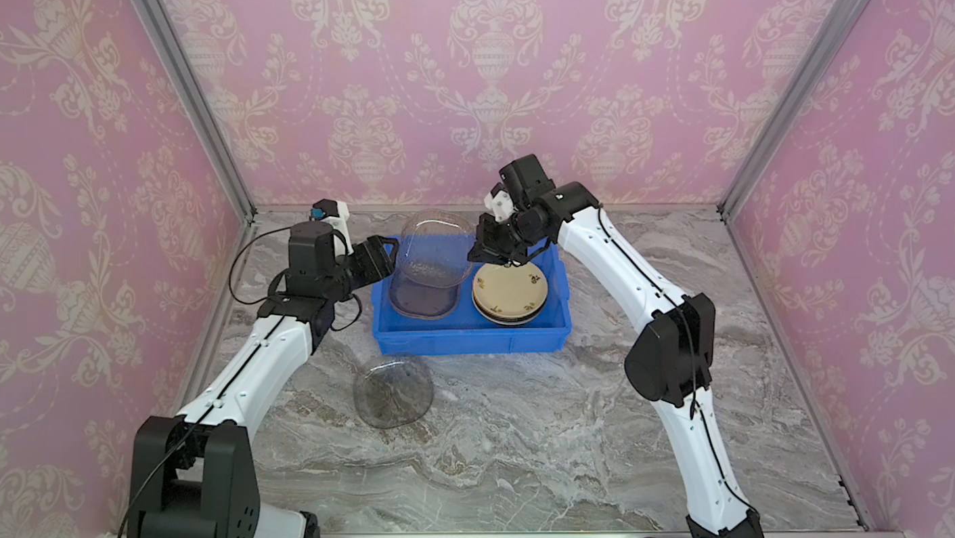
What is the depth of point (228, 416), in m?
0.461
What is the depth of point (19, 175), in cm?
64.0
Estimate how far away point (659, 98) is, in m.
1.039
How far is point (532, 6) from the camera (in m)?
0.899
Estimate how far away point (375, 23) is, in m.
0.921
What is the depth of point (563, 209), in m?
0.690
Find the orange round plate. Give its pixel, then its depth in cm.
(486, 315), 100.2 cm
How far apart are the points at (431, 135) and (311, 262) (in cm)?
54.3
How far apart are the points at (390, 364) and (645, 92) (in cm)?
74.7
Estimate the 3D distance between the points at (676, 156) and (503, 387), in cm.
66.7
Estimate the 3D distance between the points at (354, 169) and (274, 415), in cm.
57.0
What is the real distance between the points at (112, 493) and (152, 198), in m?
0.498
